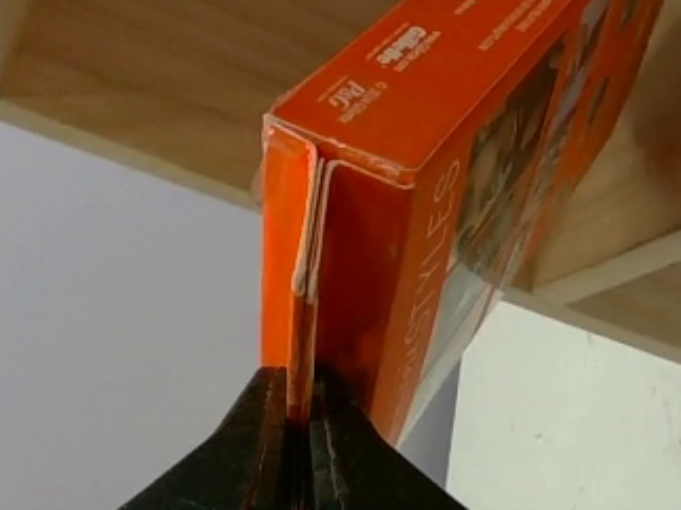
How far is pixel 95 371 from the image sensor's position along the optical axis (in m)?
0.705

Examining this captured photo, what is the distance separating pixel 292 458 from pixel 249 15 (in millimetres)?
213

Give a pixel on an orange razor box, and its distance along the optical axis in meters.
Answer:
(475,129), 0.124 meters

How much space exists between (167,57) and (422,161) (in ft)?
0.631

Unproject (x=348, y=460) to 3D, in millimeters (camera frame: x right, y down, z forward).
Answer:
(1, 24, 98)

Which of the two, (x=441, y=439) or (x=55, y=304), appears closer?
(x=55, y=304)

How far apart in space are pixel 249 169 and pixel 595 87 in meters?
0.124

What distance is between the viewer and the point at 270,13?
0.993 ft

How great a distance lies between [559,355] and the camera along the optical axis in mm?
661

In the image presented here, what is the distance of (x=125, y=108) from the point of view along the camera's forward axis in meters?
0.270

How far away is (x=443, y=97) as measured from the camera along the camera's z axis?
4.74 inches

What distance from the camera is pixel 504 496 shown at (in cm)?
66.2

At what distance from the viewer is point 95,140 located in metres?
0.265

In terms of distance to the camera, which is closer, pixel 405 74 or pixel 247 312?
pixel 405 74

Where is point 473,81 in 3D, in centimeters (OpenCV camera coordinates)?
(2.0, -2.6, 12.4)

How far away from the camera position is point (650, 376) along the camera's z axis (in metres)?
0.555

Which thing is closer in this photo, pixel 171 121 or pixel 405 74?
pixel 405 74

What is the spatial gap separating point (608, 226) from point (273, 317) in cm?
17.7
